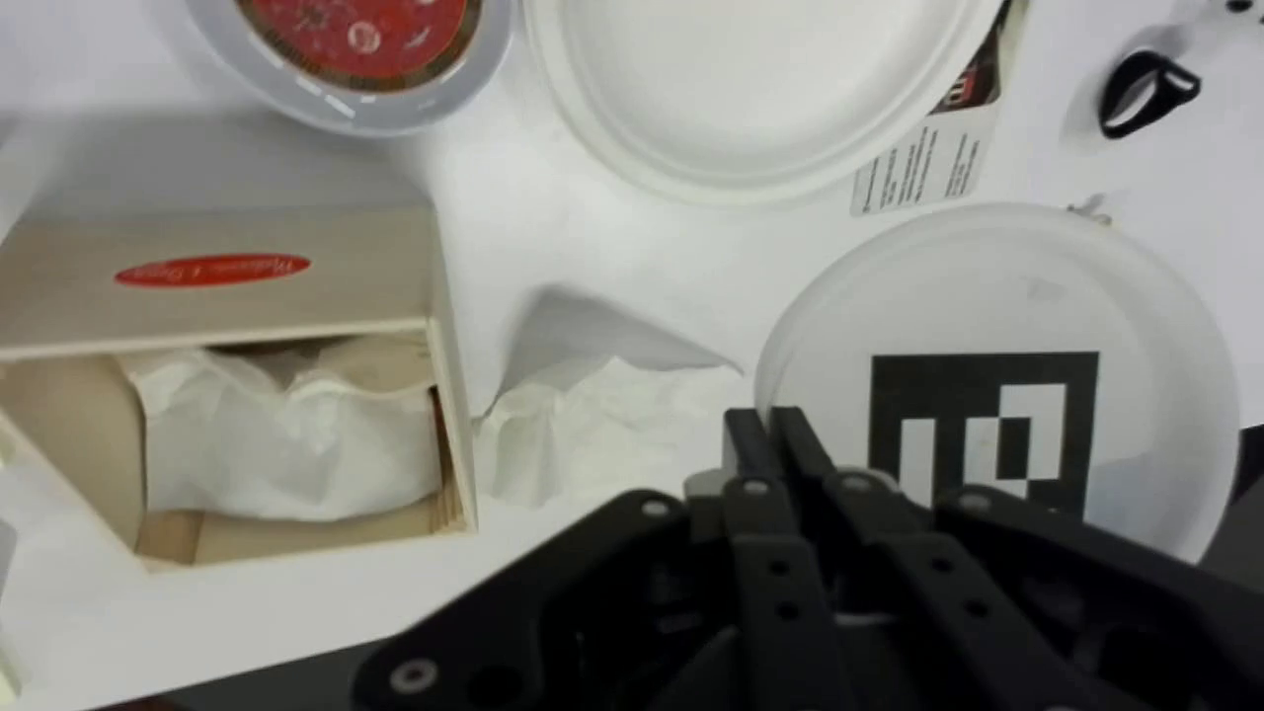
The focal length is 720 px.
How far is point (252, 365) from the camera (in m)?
0.257
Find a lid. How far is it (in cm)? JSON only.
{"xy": [735, 100], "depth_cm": 25.7}
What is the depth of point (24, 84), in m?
0.207
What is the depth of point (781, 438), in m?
0.150
